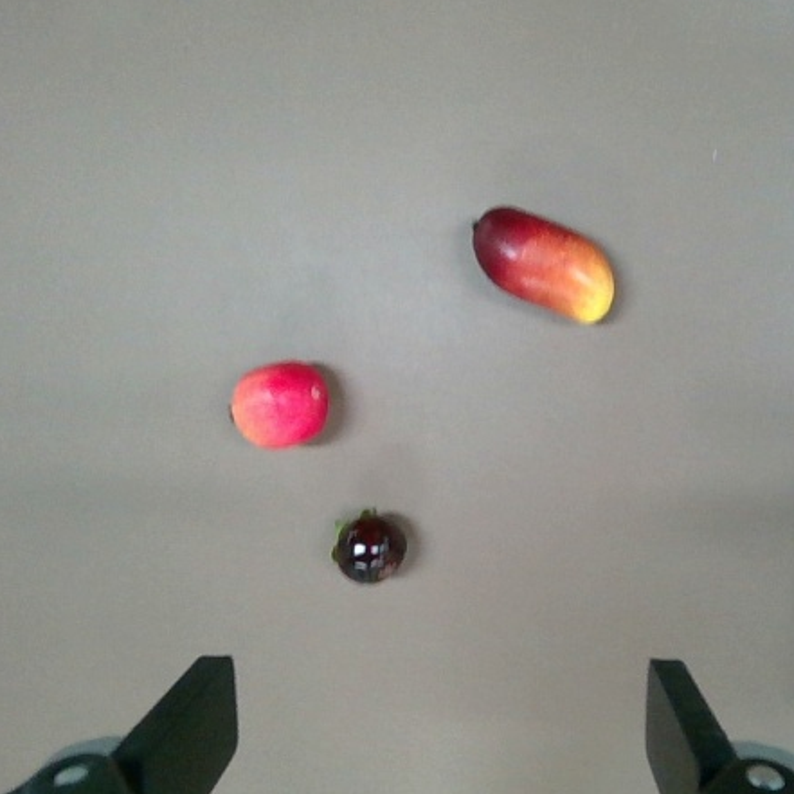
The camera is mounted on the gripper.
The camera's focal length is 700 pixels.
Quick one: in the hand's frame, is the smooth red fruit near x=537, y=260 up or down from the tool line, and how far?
up: 15.8 centimetres

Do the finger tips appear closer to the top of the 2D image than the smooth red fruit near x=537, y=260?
nope

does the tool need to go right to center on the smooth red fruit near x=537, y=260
yep

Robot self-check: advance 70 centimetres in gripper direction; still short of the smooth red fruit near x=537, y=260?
nope

